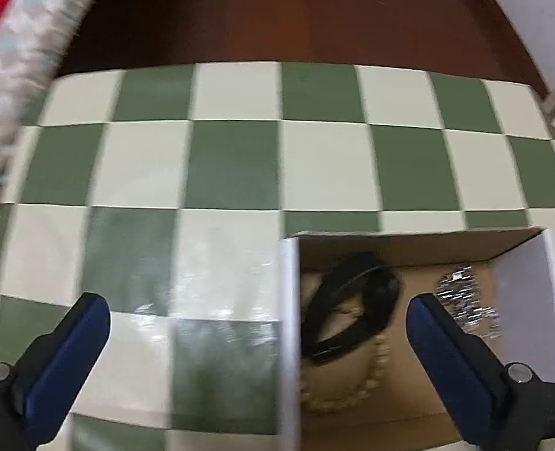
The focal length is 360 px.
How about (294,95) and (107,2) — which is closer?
(294,95)

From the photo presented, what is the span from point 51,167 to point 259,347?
227 mm

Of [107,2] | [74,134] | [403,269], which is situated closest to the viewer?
[403,269]

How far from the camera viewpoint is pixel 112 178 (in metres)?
0.268

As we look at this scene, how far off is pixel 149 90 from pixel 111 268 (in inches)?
6.47

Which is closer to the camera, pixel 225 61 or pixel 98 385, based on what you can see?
pixel 98 385

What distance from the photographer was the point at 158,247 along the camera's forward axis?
0.829 ft

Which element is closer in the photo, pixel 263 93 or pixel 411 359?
pixel 411 359

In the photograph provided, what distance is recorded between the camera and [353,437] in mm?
195

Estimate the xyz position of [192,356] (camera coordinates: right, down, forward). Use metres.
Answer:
(-0.056, 0.089, 0.229)

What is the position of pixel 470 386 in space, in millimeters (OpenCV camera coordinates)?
(47, 40, 73)

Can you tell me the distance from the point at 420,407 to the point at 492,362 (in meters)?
0.185

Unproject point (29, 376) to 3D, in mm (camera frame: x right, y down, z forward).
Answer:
(-56, 36, 64)

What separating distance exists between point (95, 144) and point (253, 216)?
0.152 meters

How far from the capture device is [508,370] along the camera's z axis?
0.070 m

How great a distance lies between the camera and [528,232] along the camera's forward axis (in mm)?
203

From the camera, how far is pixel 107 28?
2.960ft

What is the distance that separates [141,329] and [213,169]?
0.132 m

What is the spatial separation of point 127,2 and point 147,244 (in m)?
1.088

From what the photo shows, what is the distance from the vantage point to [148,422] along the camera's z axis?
211 mm

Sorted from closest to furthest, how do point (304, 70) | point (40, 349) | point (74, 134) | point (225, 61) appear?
point (40, 349)
point (74, 134)
point (304, 70)
point (225, 61)

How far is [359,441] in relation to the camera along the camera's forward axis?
0.609 ft

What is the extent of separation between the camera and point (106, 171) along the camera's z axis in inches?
10.61
